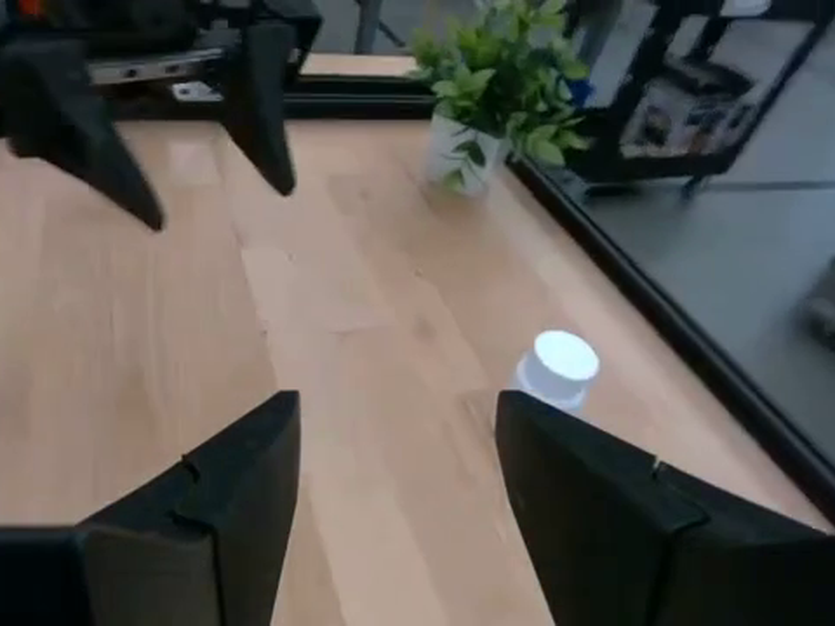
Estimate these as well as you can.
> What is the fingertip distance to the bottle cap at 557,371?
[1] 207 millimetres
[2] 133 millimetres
1
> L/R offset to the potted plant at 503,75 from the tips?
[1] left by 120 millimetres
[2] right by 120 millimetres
2
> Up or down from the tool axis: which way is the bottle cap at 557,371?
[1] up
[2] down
2
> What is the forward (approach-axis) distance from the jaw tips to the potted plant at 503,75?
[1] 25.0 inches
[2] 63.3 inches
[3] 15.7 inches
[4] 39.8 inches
3
